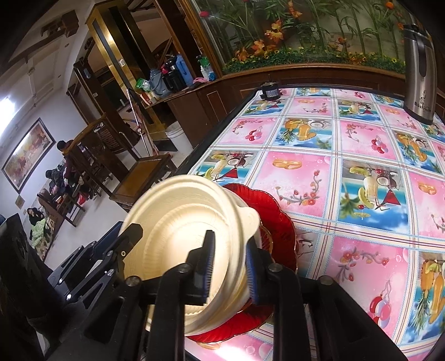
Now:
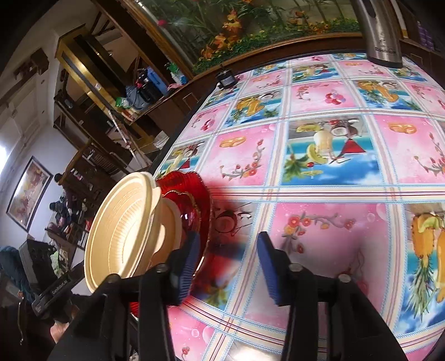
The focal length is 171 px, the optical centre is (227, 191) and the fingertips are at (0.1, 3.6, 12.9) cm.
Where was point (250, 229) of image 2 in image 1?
[311, 256]
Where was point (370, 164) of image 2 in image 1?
[402, 215]
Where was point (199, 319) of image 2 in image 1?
[255, 337]
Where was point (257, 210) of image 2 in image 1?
[318, 240]
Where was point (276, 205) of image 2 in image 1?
[334, 238]
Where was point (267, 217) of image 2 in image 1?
[326, 247]
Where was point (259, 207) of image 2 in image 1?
[319, 237]
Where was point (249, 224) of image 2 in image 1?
[311, 252]
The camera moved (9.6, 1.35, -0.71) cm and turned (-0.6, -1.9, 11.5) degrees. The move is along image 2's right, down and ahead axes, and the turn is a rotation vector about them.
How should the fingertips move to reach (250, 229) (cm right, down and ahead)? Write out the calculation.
Same point in image 1: (311, 256)
Lens distortion: too large to triangulate
Estimated depth ≈ 18.2 cm
Right of the camera ≈ 2.5 cm
Down from the camera ≈ 4.2 cm
Offset = (right, down, depth) - fingertips = (2.5, 4.2, 18.2) - (0.1, 3.6, 12.9) = (2.4, 0.6, 5.3) cm
Between the fingers? no
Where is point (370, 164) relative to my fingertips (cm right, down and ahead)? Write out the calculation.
Same point in image 1: (402, 215)
Lens distortion: too large to triangulate
Estimated depth ≈ 14.3 cm
Right of the camera ≈ 16.3 cm
Down from the camera ≈ -3.1 cm
Offset = (right, down, depth) - fingertips = (16.3, -3.1, 14.3) - (0.1, 3.6, 12.9) = (16.2, -6.7, 1.4) cm
Between the fingers? no
